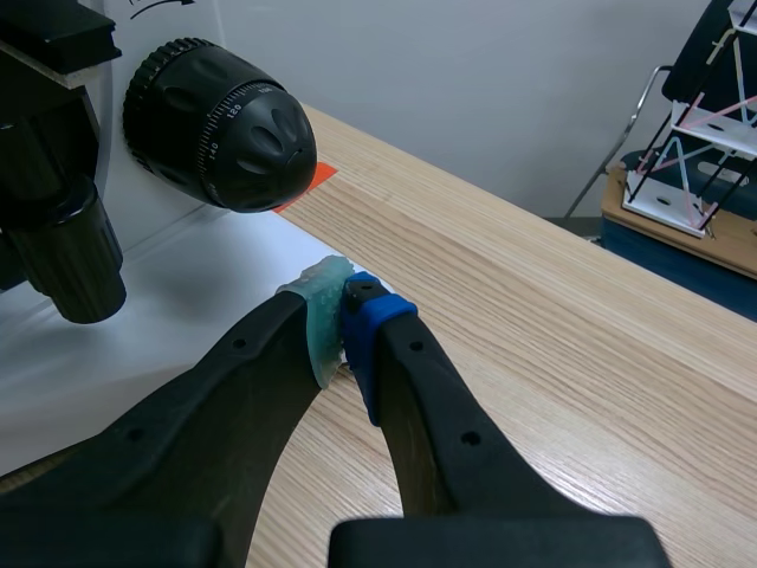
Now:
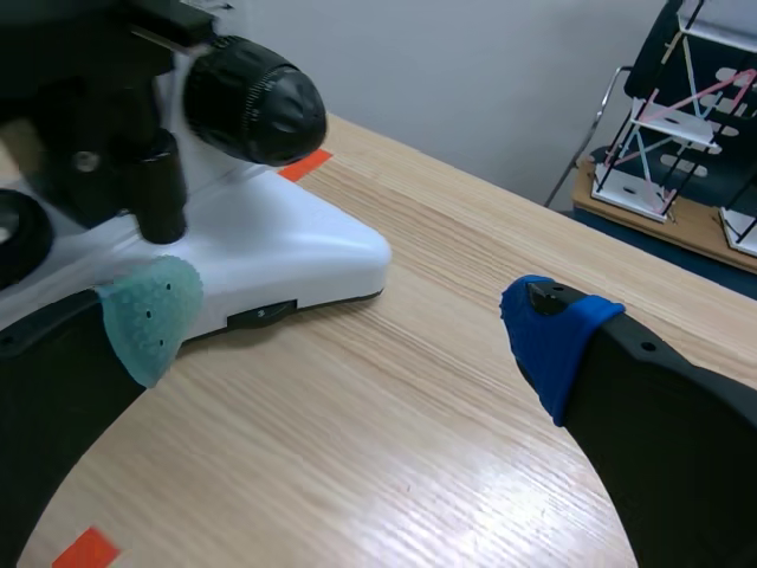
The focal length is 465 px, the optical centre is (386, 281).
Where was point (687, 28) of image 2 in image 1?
[742, 26]
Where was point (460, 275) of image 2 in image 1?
[481, 326]
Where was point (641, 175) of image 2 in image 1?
[679, 185]
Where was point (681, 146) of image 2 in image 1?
[724, 154]
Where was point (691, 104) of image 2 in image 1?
[738, 110]
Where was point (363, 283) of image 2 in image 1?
hidden
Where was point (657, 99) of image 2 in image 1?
[701, 104]
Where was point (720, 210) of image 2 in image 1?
out of view
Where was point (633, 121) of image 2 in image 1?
[673, 127]
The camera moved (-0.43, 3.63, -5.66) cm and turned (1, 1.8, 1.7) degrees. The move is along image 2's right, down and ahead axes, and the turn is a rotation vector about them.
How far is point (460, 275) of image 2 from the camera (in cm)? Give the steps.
Same point in image 1: (481, 326)
Lens distortion: small
Without the rotation = (481, 326) rotated by (-1, -1.8, -1.7) degrees = (467, 331)
Disparity in y = 331 - 275 = 56 px
Pixels from centre = 331 - 281 = 50 px
Depth = (focal length × move down - pixels from centre × move ahead) / disparity = (465 × 3.63 - 50 × (-5.66)) / 56 = (1687.95 - (-283)) / 56 = 1970.95 / 56 = 35.2 cm
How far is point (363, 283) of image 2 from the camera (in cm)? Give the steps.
Same point in image 1: hidden, so can't triangulate
Estimated depth ≈ 30.0 cm
